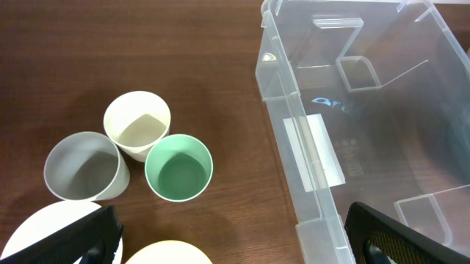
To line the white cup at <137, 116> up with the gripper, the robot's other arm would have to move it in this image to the right.
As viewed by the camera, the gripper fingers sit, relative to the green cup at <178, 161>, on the right.
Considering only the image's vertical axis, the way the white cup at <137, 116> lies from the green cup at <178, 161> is up.
